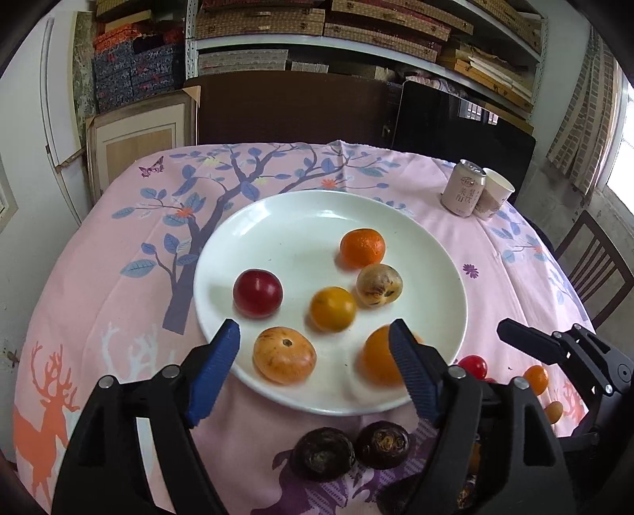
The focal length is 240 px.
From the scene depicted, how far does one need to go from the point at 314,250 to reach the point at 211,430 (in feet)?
0.67

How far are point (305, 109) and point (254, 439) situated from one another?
42.41 inches

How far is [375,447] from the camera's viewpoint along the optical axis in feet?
0.41

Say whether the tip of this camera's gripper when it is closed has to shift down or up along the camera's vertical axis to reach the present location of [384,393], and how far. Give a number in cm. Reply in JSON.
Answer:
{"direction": "down", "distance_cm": 6.2}

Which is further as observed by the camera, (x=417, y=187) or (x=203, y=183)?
(x=417, y=187)

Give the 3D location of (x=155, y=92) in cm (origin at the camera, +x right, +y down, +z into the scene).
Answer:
(-75.4, -80.3, 76.8)

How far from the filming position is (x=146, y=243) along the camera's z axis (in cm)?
25.0

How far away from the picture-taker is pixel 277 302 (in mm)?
193

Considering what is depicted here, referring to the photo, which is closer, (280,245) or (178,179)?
(280,245)

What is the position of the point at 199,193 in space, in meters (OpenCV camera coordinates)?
(-0.172, -0.102, 0.329)

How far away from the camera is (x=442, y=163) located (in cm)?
53.4

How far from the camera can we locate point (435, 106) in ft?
2.66

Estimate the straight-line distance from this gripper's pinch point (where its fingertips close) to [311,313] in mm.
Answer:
59

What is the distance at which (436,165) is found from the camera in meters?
0.51

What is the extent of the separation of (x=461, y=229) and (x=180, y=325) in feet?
1.34

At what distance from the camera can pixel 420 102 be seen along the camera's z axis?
2.650ft

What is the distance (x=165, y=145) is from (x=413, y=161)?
0.97 m

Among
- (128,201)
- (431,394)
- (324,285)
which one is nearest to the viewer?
(431,394)

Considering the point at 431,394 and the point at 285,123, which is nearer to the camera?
the point at 431,394

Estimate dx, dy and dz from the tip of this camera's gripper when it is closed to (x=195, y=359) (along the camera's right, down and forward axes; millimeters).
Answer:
(-45, 3, -51)

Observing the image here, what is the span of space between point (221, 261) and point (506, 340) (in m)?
0.25

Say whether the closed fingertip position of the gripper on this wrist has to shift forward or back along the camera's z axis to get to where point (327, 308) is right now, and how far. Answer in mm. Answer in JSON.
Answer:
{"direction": "forward", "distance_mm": 51}

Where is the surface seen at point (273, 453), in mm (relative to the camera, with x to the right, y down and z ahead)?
(-28, 137, 132)

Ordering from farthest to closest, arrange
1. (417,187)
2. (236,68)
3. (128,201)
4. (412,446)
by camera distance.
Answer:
1. (236,68)
2. (417,187)
3. (128,201)
4. (412,446)

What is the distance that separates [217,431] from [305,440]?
0.217 ft

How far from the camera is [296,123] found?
0.93 meters

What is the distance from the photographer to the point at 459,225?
1.154 feet
